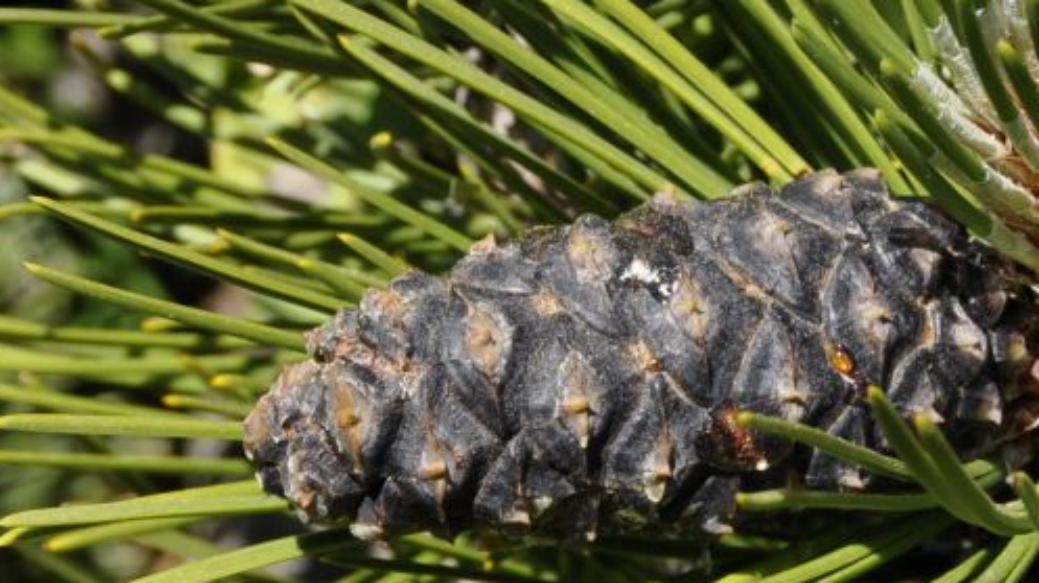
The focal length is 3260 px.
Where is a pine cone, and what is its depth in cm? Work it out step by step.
Pixel: (644, 364)
Endpoints: (249, 446), (1006, 287)
Span in the image = √((1006 - 249)² + (446 - 287)²) = 774 px
Actual span ≈ 6.6 cm
Depth = focal length · actual span / span in the image = 3260 · 6.6 / 774 = 27.8 cm
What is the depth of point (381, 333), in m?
0.276
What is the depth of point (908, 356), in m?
0.286
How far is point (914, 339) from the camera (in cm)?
28.6
